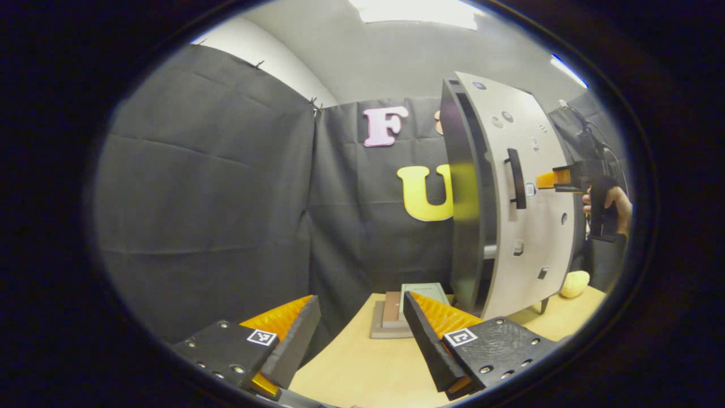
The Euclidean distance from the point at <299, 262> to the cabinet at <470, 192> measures 858 mm.
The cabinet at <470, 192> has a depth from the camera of 473 mm.
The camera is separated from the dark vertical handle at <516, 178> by 285 mm.
